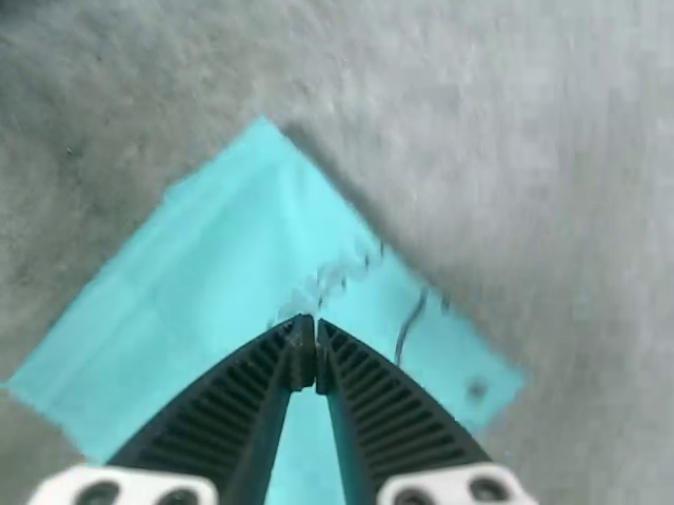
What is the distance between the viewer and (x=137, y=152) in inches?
7.76

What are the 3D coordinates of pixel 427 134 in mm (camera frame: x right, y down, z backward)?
(35, -53, -211)

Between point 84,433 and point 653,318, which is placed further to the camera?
point 653,318

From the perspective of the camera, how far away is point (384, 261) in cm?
21.3

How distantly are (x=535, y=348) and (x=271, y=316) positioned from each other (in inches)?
4.98

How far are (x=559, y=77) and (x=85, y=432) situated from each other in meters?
0.262

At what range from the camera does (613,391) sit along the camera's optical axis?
0.773ft

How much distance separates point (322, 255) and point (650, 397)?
18.0 centimetres

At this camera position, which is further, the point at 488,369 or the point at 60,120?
the point at 488,369

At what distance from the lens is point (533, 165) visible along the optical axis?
0.717 feet

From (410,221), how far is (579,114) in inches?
3.65

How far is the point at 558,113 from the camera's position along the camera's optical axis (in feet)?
0.713

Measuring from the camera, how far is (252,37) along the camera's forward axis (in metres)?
0.198

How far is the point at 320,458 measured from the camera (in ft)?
0.725

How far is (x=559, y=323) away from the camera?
0.749 ft

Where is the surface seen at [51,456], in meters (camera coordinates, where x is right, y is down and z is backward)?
(-0.131, 0.089, -0.209)

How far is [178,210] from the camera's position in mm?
201

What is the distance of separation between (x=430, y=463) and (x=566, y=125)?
187 millimetres

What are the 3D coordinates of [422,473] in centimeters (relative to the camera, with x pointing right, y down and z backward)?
(1.2, 3.6, -7.8)

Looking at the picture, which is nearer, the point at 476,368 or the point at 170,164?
the point at 170,164

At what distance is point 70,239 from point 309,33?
13.2 cm
